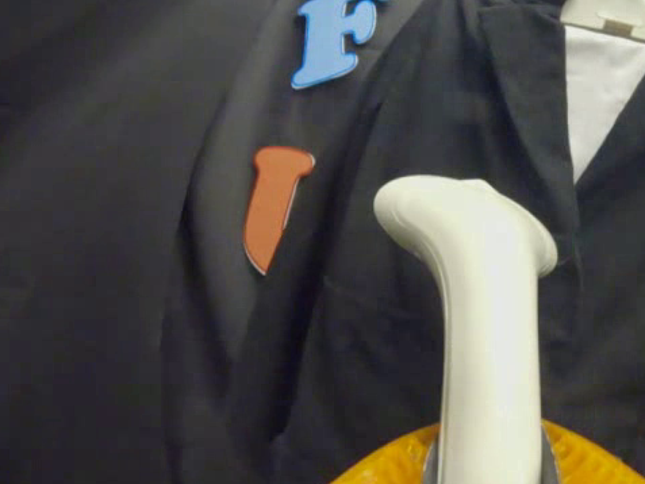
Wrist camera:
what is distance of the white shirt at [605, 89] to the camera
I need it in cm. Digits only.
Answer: 26.5
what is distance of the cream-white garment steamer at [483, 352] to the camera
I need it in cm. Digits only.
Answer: 11.3
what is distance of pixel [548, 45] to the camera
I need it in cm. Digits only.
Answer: 28.2
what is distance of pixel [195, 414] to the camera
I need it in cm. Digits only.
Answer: 99.4
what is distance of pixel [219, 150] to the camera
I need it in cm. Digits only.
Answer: 92.5
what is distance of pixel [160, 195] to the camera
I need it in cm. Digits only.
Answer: 84.4
